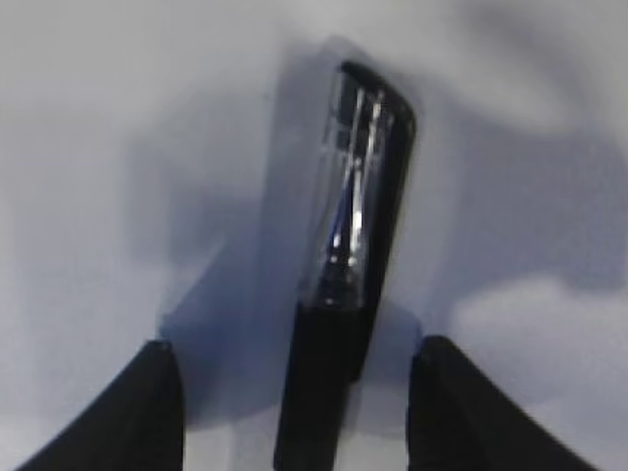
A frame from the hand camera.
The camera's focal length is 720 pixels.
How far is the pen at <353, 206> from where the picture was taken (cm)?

10.9

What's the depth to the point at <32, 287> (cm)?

11.7

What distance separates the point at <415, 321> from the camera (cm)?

12.0

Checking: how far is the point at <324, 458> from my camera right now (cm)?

12.0

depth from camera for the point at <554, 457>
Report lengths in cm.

8.3

